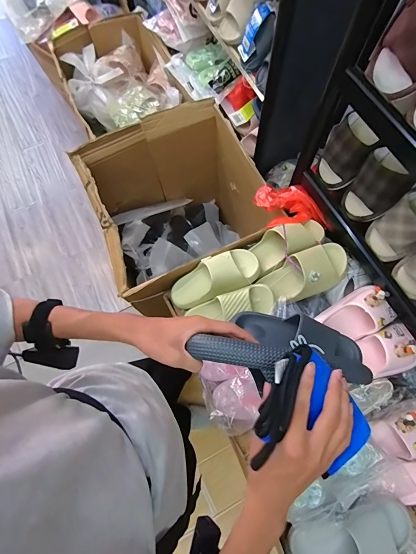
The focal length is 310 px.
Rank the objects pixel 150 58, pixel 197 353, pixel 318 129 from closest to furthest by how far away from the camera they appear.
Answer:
pixel 197 353 < pixel 318 129 < pixel 150 58

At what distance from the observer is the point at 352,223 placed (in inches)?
29.02

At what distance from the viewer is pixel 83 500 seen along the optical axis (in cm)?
30.3

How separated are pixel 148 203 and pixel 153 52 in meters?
0.705

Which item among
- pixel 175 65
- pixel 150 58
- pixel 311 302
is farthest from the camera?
pixel 150 58

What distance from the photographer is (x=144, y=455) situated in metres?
0.455

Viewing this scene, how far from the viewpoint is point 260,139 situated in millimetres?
918

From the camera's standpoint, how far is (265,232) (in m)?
0.798

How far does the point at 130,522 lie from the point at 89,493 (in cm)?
7.6

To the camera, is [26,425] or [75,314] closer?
[26,425]

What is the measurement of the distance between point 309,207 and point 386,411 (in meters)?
0.516

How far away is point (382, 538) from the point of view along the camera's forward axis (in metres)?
0.594

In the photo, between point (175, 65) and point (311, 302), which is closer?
point (311, 302)

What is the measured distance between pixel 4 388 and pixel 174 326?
0.640ft

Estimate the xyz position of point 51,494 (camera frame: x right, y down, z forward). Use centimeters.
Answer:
(-13.4, 18.8, 26.9)

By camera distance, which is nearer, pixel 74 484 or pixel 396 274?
pixel 74 484

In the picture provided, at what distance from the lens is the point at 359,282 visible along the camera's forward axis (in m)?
0.726

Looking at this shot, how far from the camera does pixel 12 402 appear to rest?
0.317m

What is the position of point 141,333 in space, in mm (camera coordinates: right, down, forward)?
(-87, 75, 408)

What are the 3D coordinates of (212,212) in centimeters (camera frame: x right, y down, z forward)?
(2.4, -30.8, 148.2)

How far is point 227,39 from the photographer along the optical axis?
0.919m

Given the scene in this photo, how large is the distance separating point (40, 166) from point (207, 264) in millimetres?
1740

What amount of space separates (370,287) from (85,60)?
4.916 feet
